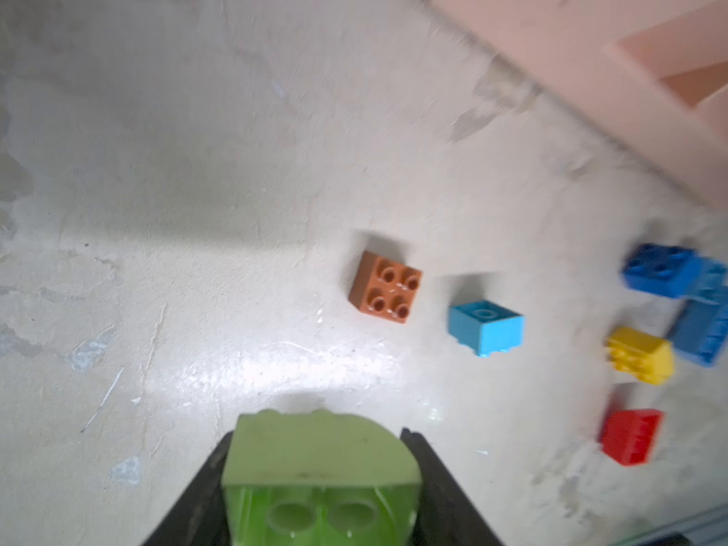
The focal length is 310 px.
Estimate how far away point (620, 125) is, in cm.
20.0
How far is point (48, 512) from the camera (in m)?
0.166
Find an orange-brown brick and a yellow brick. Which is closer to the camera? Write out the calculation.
Orange-brown brick: pixel (386, 284), depth ≈ 17.0 cm
Yellow brick: pixel (640, 353), depth ≈ 24.2 cm
Compare the depths: 17.0 < 24.2
Closer: orange-brown brick
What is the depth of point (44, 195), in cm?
13.7
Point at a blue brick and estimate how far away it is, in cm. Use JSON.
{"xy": [485, 326], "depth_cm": 18.4}
